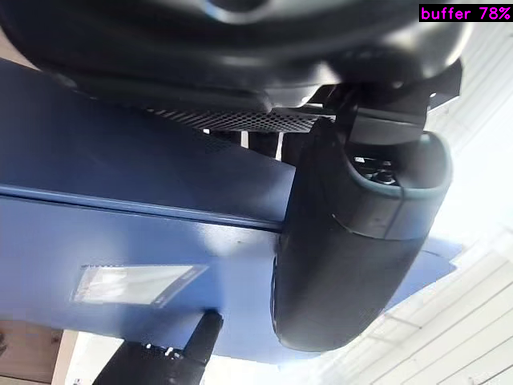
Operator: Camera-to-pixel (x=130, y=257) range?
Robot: 105 millimetres.
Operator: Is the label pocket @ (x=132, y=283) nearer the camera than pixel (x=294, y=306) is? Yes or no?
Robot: No.
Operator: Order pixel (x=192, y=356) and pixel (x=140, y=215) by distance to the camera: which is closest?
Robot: Pixel (x=140, y=215).
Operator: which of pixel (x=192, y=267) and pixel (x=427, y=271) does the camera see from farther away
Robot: Pixel (x=427, y=271).
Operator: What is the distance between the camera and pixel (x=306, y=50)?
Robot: 42 millimetres.
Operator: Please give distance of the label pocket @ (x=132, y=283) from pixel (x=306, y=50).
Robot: 133 millimetres.
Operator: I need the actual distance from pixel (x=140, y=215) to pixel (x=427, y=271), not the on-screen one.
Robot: 158 millimetres.
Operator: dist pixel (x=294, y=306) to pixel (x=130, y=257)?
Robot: 75 millimetres.
